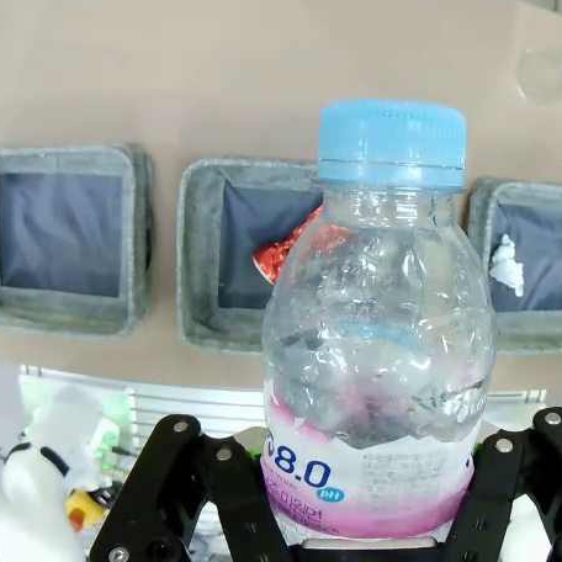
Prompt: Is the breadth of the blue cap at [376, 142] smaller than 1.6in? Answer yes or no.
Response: Yes.

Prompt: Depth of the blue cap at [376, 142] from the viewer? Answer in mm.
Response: 88mm.

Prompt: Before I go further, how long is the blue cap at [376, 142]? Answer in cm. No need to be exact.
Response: 3cm.

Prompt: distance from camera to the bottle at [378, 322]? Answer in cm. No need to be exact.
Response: 9cm.

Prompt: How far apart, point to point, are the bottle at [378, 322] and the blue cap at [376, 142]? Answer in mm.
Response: 36mm.

